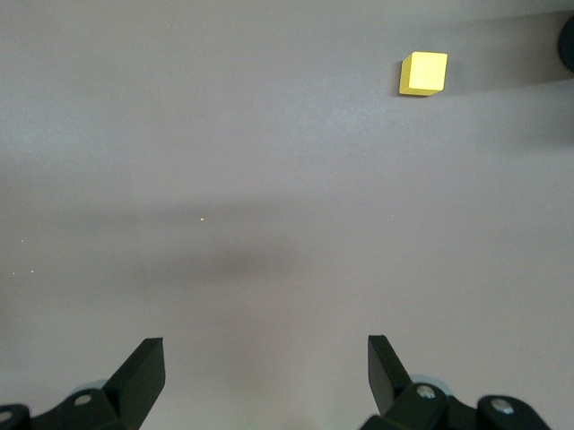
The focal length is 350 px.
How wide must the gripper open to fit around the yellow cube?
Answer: Somewhere near 0.059 metres.
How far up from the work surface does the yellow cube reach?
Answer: I'd say 0.043 metres.
